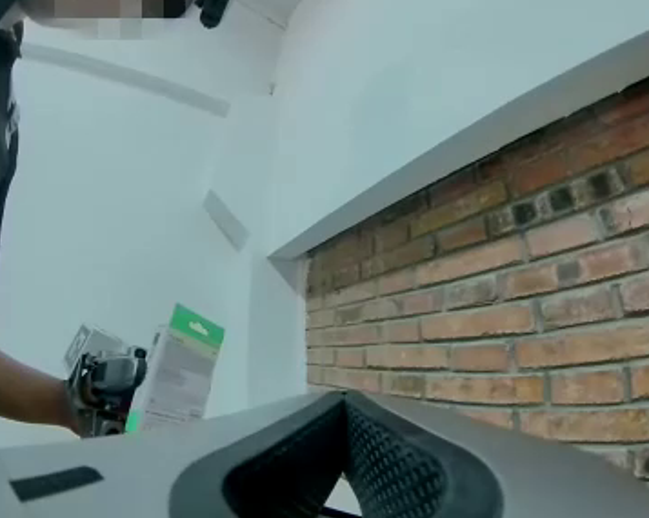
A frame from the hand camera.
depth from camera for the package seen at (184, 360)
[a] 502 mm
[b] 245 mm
b

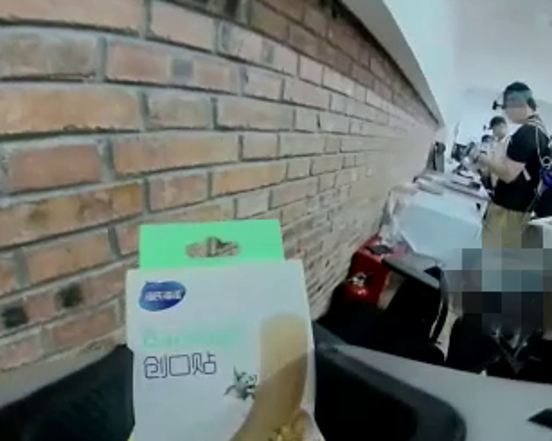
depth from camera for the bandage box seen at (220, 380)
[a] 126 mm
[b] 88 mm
b

